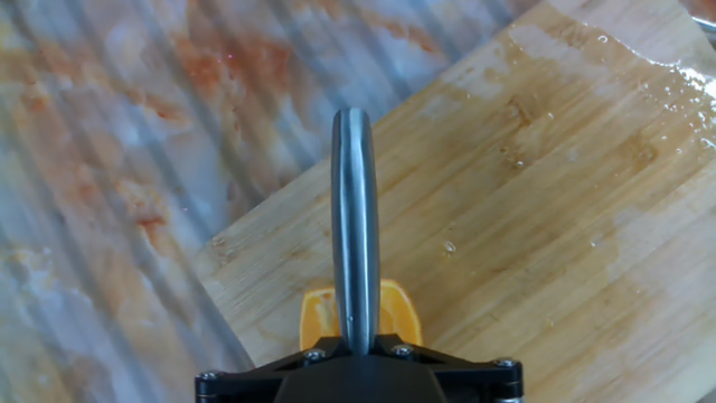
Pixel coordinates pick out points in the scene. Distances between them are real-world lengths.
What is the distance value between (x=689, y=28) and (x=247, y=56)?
28.0 centimetres

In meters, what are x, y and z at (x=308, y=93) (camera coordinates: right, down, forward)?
(-0.036, -0.077, 0.337)

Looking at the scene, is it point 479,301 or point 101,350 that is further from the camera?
point 101,350

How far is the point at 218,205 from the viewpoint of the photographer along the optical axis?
1.088 ft

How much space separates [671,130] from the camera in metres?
0.299

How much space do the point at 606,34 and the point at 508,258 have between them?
0.493 ft

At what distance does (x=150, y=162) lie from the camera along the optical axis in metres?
0.339

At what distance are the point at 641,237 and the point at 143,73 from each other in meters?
0.334

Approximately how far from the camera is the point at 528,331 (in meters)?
0.291

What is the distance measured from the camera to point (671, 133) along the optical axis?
0.299 m

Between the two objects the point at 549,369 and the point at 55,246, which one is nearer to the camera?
the point at 549,369

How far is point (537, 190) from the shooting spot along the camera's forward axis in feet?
0.986

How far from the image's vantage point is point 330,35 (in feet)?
1.120

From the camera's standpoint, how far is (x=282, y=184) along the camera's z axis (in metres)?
0.330

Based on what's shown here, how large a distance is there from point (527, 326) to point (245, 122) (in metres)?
0.218

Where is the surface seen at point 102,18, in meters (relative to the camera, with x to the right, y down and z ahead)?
(-0.182, -0.133, 0.355)

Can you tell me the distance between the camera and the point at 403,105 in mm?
314

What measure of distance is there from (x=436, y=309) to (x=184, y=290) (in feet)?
0.530

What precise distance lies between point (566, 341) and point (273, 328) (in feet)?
0.558

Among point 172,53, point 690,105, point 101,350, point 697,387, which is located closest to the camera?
point 697,387

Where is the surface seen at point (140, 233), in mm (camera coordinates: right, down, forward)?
(-146, 16, 333)

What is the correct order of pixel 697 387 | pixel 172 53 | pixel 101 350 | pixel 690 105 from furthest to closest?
pixel 172 53, pixel 101 350, pixel 690 105, pixel 697 387

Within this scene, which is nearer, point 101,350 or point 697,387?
point 697,387
